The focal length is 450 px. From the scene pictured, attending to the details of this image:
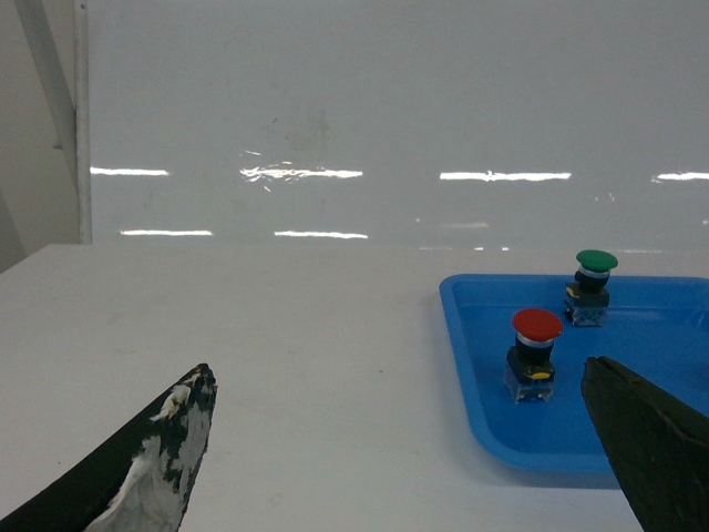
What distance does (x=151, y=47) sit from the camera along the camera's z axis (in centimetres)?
63.2

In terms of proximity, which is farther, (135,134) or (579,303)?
(135,134)

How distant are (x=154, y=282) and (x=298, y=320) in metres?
0.217

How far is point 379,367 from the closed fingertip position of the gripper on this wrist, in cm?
33.4

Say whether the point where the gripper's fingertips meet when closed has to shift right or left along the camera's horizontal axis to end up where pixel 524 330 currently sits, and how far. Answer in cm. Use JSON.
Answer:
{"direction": "right", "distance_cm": 11.6}

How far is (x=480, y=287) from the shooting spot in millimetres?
507

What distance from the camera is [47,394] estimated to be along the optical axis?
400 millimetres

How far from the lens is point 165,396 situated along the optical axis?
3.31 inches

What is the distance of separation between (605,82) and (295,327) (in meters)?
0.550

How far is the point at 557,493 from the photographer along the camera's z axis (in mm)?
308

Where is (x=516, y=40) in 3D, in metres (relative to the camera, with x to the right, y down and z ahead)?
(0.212, -0.332, 0.613)

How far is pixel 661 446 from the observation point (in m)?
0.079

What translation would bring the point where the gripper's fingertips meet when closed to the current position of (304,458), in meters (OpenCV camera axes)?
(-0.055, 0.116, 0.241)

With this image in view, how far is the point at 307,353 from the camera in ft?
1.476

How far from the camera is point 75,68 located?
63.8 cm

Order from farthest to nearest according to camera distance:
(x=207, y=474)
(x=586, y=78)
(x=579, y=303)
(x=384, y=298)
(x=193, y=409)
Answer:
1. (x=586, y=78)
2. (x=384, y=298)
3. (x=579, y=303)
4. (x=207, y=474)
5. (x=193, y=409)

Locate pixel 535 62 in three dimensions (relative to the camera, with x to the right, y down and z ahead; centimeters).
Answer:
(24.0, -30.4, 61.8)

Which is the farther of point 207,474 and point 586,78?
point 586,78

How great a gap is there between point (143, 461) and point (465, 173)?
2.080ft

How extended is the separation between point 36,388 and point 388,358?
1.074 feet

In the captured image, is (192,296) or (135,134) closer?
(192,296)

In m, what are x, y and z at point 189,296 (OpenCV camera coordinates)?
(-0.214, 0.022, 0.546)

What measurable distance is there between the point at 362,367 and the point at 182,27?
54.9cm

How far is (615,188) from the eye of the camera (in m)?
0.650

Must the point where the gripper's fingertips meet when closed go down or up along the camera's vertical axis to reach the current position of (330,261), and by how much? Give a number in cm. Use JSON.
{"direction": "up", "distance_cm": 4.7}

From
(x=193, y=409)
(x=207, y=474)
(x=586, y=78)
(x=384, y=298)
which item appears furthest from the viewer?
(x=586, y=78)

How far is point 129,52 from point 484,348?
0.635 metres
